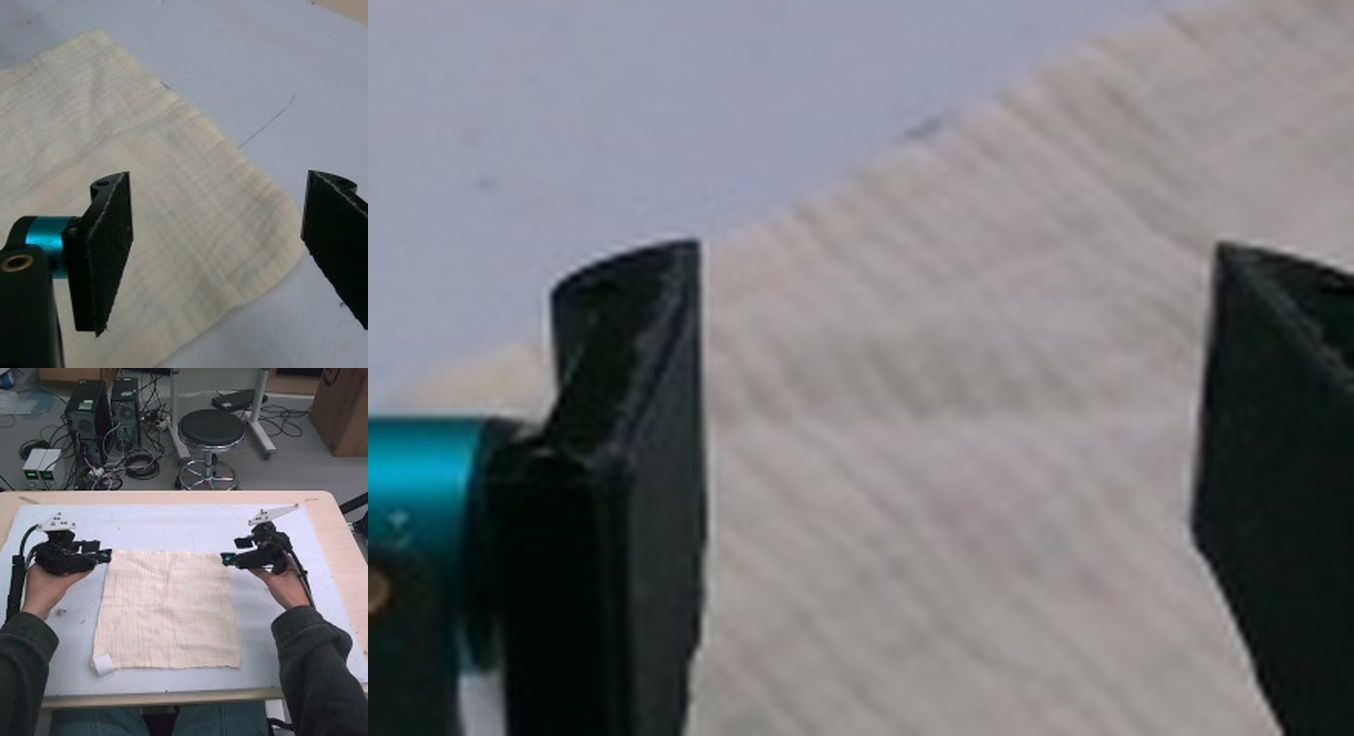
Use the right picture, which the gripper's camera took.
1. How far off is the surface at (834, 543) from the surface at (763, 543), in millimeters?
11 mm
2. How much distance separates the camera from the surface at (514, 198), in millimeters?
251 mm
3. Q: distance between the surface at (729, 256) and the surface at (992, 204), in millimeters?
53 mm
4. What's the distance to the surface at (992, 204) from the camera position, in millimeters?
270 mm
